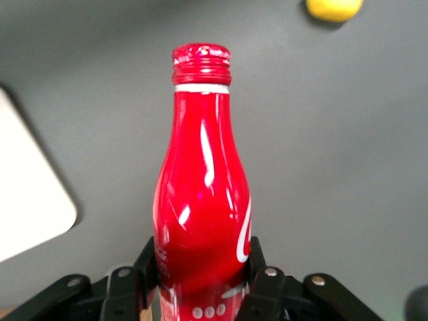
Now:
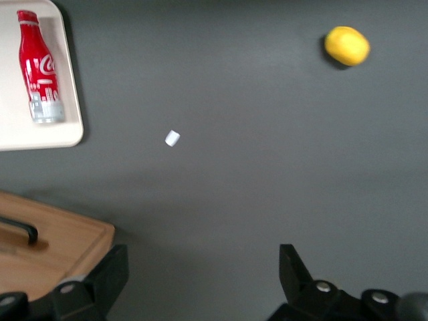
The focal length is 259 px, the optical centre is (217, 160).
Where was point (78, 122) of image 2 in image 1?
[66, 201]
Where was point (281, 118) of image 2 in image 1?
[289, 109]
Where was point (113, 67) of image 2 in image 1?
[81, 126]
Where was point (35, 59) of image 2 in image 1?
out of view
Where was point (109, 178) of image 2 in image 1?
[123, 250]
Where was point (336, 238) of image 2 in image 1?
[405, 219]
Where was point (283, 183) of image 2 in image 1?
[320, 181]
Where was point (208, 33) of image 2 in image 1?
[172, 47]
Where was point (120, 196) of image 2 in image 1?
hidden
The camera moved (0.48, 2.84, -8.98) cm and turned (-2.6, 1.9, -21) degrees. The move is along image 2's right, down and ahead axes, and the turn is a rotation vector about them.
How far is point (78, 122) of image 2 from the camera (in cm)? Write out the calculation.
Same point in image 1: (66, 201)
Lens distortion: small
With the camera's turn undone = (66, 201) rotated by (2.6, -1.9, 21) degrees = (52, 131)
Parallax in x = 52 - 78 = -26 px
Pixels from centre = 52 - 217 = -165 px
Depth = (focal length · move right - pixels from centre · move ahead) / parallax = (259 · 0.48 - (-165) · (-8.98)) / (-26) = (124.32 - 1481.7) / (-26) = -1357.38 / (-26) = 52.2 cm
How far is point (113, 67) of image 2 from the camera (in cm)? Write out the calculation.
Same point in image 1: (81, 126)
Lens distortion: small
With the camera's turn undone = (81, 126) rotated by (2.6, -1.9, 21) degrees = (93, 64)
Parallax in x = 93 - 113 = -20 px
Pixels from centre = 93 - 217 = -124 px
Depth = (focal length · move right - pixels from centre · move ahead) / parallax = (259 · 0.48 - (-124) · (-8.98)) / (-20) = (124.32 - 1113.52) / (-20) = -989.2 / (-20) = 49.5 cm
